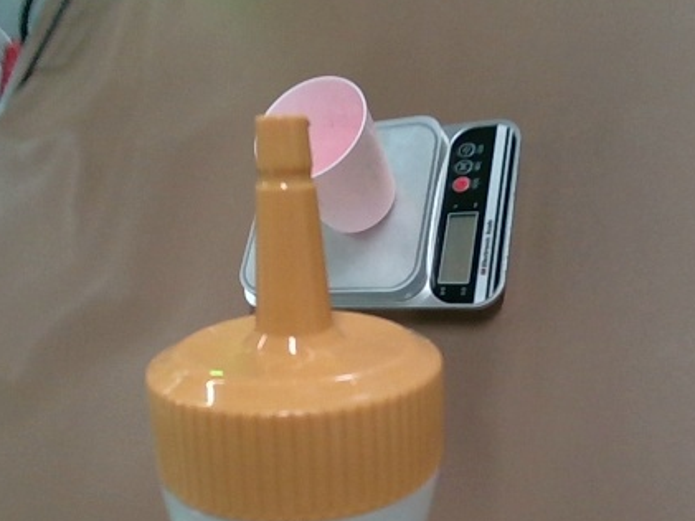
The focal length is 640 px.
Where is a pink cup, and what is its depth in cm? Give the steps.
Location: (352, 173)
Edge pixels: (304, 80), (375, 222)
Size in the image = sqrt((375 - 304)**2 + (222 - 80)**2) = 159 px
Real size ~ 10.1 cm
Distance = focal length * real size / size in the image = 640 * 10.1 / 159 = 40.7 cm
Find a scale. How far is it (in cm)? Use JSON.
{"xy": [436, 254], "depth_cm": 44.2}
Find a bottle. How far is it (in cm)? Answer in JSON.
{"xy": [297, 411], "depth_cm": 8.6}
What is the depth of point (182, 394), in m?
0.093
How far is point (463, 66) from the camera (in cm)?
51.6
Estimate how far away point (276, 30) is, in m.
0.625
